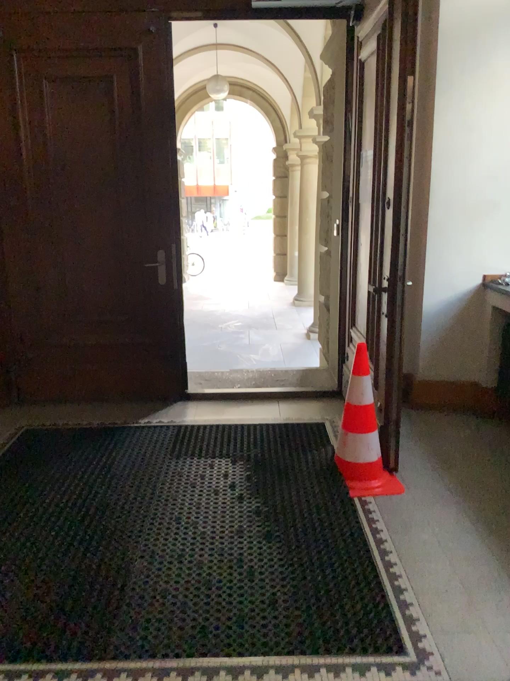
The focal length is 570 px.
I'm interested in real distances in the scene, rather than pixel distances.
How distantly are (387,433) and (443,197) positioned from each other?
1.65 m

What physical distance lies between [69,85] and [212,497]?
2.83 meters

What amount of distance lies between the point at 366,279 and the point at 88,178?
2.09 meters

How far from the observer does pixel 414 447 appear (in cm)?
339

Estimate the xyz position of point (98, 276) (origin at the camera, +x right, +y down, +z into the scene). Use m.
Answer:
(-1.12, -0.40, 4.06)

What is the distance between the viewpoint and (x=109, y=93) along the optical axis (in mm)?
3775

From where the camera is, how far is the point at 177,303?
4.23m

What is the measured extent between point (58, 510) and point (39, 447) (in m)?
0.81

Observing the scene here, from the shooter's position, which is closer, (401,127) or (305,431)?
(401,127)

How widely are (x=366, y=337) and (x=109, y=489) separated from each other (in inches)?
61.7

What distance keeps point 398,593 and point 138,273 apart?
8.94 feet

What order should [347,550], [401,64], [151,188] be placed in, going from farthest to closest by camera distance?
[151,188] > [401,64] > [347,550]

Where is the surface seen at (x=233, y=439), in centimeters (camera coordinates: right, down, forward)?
(-13, 67, 358)

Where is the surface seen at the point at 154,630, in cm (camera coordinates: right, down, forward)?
(-35, 105, 199)

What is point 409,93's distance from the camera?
8.60 feet

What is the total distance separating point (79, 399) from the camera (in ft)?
13.8

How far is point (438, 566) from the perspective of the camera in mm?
2285

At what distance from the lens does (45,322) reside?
162 inches

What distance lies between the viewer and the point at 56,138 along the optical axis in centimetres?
384

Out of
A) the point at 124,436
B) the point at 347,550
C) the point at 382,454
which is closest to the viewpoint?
the point at 347,550

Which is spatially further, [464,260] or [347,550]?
[464,260]

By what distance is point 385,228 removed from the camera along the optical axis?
2.86 metres

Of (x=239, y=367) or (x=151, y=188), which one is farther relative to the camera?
(x=239, y=367)
